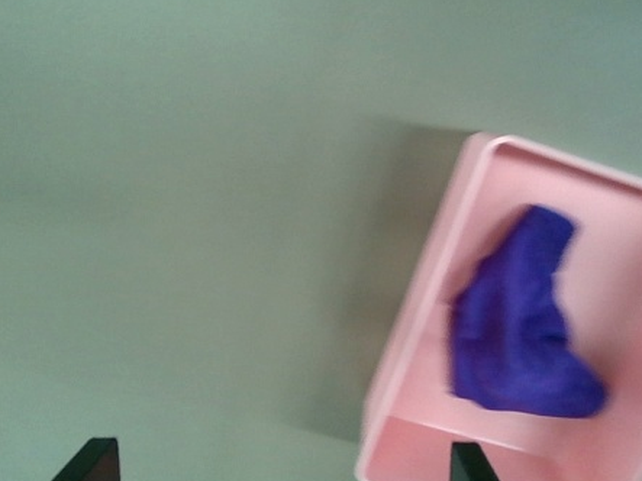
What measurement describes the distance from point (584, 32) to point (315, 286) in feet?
1.048

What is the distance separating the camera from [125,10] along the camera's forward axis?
46.8 cm

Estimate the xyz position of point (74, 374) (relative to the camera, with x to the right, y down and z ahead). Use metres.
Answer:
(-0.259, 0.141, 0.587)

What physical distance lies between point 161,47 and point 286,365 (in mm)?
322

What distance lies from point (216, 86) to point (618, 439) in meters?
0.492

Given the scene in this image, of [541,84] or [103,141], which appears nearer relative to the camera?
[541,84]

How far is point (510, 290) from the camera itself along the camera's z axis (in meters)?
0.506

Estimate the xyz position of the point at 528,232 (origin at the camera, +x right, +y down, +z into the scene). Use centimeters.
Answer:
(18.3, -0.7, 49.3)

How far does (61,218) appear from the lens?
53.0 centimetres

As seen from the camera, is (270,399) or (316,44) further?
(270,399)

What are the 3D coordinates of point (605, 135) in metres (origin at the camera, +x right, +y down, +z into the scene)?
(0.246, -0.091, 0.481)

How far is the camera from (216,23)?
468mm

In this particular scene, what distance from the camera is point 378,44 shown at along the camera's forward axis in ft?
1.531

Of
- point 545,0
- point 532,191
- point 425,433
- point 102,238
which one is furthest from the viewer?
point 425,433

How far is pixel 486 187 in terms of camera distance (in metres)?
0.501

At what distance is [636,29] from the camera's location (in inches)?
17.82

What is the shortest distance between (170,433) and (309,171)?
328 millimetres

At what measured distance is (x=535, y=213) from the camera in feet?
1.619

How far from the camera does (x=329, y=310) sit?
549mm

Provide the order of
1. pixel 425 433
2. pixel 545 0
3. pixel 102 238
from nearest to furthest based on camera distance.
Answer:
pixel 545 0 → pixel 102 238 → pixel 425 433

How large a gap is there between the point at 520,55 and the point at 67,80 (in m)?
0.387

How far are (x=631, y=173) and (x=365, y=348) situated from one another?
29.3 cm

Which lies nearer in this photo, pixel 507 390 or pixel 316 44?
pixel 316 44
